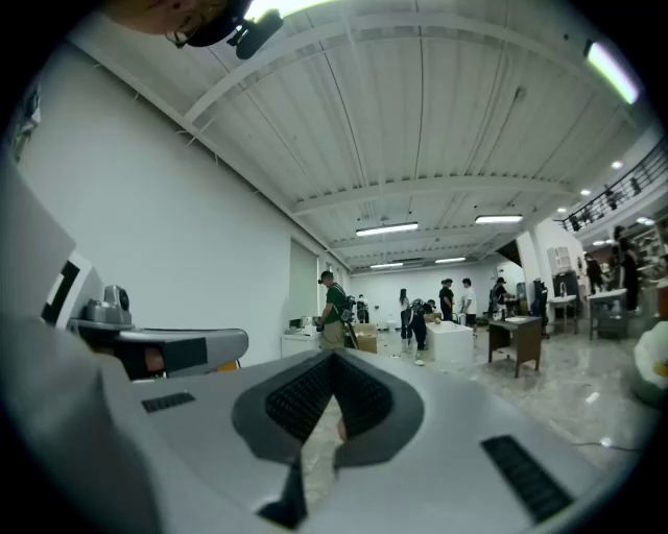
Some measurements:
Input: Estimate the distance between the camera and the spot at pixel (296, 280).
Output: ~10.0ft
Input: Compute the depth of the spot at pixel (241, 176) in camera coordinates.
Output: ~5.4ft
Input: Estimate how far the spot at pixel (343, 234) lies from the spot at pixel (413, 158) in the physical scene.
Output: ~7.8ft
Input: Can you tell if the spot at pixel (343, 234) is more than 5.1ft away from the camera?
Output: yes
